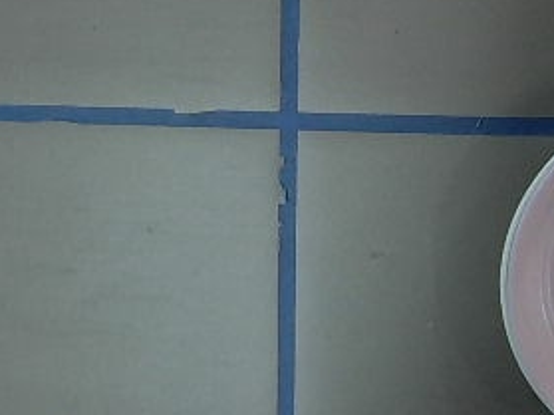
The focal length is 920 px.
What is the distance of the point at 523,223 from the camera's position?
464mm

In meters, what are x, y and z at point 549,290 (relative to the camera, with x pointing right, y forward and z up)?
(0.141, 0.486, -0.043)

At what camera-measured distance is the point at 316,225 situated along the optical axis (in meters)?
0.510

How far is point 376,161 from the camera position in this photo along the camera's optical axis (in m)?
0.497

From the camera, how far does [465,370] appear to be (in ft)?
1.692

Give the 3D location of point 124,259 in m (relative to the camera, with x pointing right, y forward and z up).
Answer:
(-0.088, 0.533, -0.029)

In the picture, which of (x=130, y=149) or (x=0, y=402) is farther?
(x=0, y=402)

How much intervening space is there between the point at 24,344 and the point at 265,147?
189 millimetres

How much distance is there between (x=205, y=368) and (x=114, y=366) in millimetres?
55

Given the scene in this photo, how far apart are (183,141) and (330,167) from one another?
0.083 meters

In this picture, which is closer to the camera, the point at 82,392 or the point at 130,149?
the point at 130,149

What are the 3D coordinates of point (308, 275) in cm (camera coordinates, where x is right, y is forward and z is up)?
(1.8, 51.8, -3.7)

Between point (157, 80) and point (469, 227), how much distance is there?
0.616 feet

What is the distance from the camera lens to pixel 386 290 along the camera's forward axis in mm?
512

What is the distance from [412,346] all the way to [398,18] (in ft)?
0.590

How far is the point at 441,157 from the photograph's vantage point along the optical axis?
1.609 feet

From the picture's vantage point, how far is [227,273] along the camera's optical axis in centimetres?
52.5

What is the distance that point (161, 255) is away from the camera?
52.9 centimetres

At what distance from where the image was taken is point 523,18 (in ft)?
1.533

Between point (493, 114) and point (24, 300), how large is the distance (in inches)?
11.40
